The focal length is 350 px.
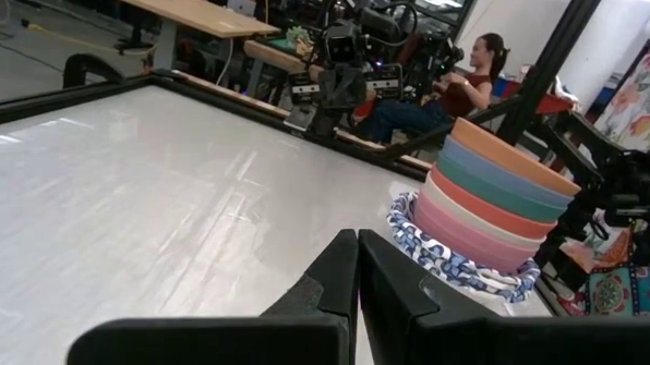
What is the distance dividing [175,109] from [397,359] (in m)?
0.734

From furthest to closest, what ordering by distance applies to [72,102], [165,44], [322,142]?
1. [165,44]
2. [322,142]
3. [72,102]

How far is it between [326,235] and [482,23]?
464.9cm

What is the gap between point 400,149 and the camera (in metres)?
0.828

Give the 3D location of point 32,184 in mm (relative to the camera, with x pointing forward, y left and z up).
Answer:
(355, 299, -2)

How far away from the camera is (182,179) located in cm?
47.2

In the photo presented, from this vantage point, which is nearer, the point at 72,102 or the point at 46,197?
the point at 46,197

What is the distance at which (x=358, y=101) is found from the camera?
1.927ft

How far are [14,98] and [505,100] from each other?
87.3 cm

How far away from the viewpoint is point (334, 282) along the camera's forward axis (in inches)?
2.75

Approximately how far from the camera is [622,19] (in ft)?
12.869

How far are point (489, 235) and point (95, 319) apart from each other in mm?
369

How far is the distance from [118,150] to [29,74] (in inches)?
117.61

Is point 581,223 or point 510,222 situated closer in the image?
point 510,222

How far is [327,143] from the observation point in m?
0.805

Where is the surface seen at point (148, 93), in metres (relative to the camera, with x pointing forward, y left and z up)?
(0.738, 0.371, 0.188)

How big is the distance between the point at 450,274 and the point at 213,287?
246mm

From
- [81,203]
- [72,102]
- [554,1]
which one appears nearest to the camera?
[81,203]

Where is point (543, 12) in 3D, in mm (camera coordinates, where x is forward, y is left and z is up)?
(3994, -2494, 1940)

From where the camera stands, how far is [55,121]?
0.485m

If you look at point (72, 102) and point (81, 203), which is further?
point (72, 102)

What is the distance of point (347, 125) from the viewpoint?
835mm

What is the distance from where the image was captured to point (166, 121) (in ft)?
2.068
